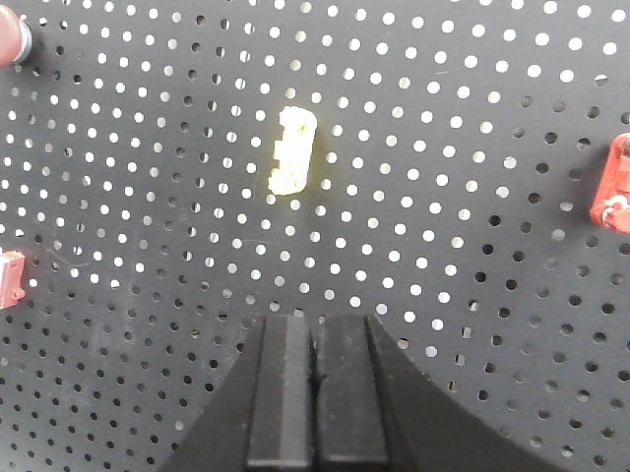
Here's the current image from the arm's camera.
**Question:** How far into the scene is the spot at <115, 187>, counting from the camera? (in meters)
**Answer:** 0.327 m.

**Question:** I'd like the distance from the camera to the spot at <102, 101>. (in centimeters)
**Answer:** It's roughly 32.3 cm from the lens.

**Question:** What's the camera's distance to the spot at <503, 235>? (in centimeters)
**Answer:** Around 26.7 cm.

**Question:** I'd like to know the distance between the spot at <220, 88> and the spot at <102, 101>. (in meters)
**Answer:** Roughly 0.084 m in a straight line.

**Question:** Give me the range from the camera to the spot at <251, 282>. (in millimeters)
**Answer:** It's about 308 mm away.

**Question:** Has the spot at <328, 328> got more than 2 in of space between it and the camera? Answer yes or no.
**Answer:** yes

